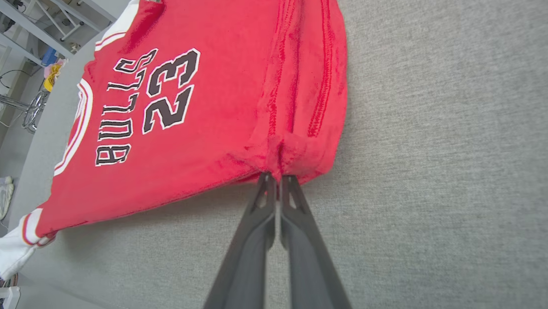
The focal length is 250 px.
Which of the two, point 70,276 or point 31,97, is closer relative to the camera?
point 70,276

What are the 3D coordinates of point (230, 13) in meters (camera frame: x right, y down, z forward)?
(-0.044, -0.144, 0.248)

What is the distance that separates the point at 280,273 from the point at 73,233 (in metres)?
0.31

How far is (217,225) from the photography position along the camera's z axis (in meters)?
0.20

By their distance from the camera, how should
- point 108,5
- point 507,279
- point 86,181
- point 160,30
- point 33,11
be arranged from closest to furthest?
1. point 507,279
2. point 86,181
3. point 160,30
4. point 108,5
5. point 33,11

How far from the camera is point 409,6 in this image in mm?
165

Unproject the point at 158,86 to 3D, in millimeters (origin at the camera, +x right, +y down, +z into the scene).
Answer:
(-131, -78, 275)

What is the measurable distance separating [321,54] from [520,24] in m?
0.11

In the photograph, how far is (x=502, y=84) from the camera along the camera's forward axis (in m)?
0.13

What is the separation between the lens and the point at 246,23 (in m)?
0.23

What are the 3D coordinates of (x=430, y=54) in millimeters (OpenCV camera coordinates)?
(96, -61, 150)

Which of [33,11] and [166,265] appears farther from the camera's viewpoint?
[33,11]

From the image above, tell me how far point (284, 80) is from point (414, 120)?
8.7cm

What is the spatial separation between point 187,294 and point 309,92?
19.0cm

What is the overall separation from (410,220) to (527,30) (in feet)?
0.40

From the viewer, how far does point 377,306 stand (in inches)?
5.37

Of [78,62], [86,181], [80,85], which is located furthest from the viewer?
[78,62]

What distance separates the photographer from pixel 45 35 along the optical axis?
101.0 centimetres

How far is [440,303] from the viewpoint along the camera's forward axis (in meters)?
0.12

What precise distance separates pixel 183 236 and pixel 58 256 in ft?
0.83

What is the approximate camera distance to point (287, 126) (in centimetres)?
15.6

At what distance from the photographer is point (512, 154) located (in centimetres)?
12.1

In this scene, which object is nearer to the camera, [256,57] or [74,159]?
[256,57]
